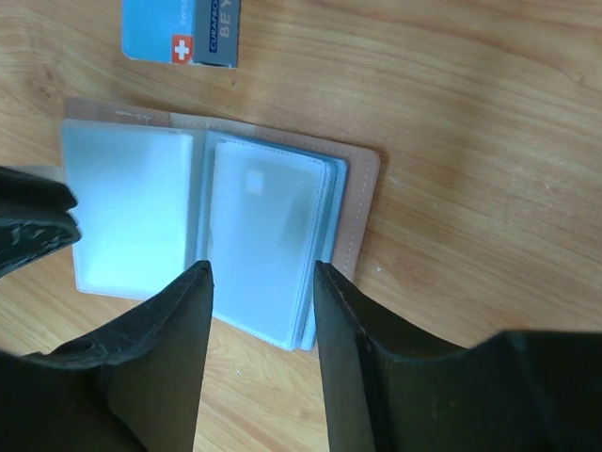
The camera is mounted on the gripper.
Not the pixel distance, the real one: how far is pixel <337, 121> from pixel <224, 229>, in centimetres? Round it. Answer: 7 centimetres
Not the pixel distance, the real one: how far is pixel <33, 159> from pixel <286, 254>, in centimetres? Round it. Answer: 18 centimetres
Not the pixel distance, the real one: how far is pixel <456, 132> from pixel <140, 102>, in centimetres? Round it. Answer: 15 centimetres
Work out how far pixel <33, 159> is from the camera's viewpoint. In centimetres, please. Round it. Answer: 24 centimetres
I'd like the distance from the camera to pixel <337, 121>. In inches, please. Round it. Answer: 7 inches
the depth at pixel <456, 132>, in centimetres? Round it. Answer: 16 centimetres
